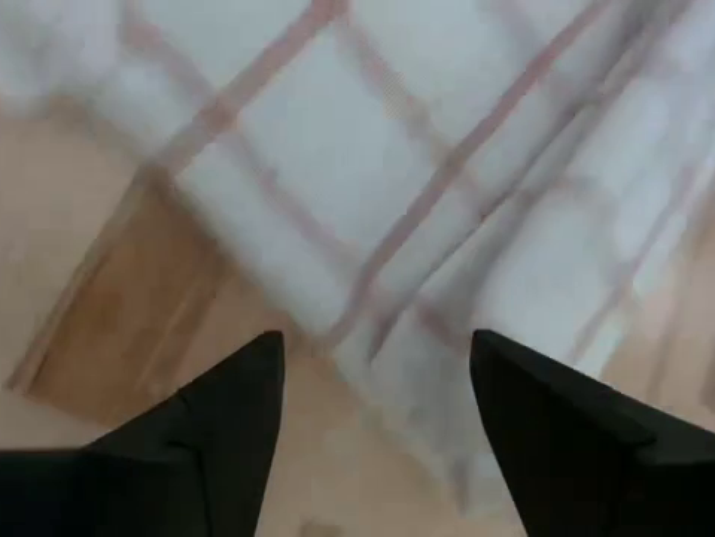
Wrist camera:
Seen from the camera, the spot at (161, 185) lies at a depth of 15 centimetres.
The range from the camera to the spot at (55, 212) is 13 centimetres.
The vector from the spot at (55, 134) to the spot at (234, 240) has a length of 6 centimetres.
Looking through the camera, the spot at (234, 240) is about 15 centimetres away.
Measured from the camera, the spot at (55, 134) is 13 centimetres away.
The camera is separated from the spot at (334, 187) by 17 centimetres.
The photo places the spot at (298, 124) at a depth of 16 centimetres.
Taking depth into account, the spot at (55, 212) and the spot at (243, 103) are 7 centimetres apart.
